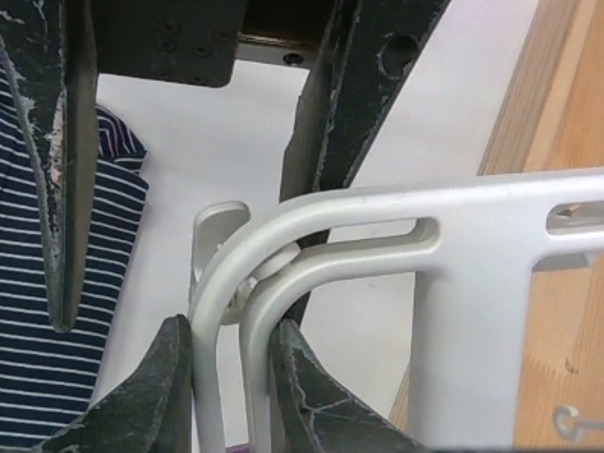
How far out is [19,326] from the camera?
0.996ft

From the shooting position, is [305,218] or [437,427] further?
[437,427]

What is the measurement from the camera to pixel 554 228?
15.4 cm

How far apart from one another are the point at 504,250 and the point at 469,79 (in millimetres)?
353

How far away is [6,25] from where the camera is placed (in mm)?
128

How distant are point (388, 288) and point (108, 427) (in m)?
0.33

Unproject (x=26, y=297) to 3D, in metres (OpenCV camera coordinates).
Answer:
(-0.135, 0.035, 0.309)

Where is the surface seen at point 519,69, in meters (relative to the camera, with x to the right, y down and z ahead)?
(0.153, -0.111, 0.488)

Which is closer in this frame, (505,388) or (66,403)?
(505,388)

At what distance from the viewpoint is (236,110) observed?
40.1 cm

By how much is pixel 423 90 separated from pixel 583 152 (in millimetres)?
126

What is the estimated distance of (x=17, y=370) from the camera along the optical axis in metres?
0.30

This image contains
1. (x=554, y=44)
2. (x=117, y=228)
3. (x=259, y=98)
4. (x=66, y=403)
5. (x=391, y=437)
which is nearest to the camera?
(x=391, y=437)

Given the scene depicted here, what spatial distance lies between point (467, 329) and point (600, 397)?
0.32m

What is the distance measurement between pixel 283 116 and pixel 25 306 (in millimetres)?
194

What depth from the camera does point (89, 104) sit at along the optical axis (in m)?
0.15

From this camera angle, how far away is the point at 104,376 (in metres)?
0.32

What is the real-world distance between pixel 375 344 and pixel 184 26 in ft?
0.85

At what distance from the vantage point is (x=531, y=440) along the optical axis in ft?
1.31

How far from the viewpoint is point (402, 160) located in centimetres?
43.7

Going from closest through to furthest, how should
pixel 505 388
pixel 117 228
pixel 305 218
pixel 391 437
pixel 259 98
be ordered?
pixel 391 437
pixel 305 218
pixel 505 388
pixel 117 228
pixel 259 98

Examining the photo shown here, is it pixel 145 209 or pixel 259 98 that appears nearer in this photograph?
pixel 145 209

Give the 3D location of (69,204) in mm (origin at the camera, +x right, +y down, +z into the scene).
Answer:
(-53, -5, 146)
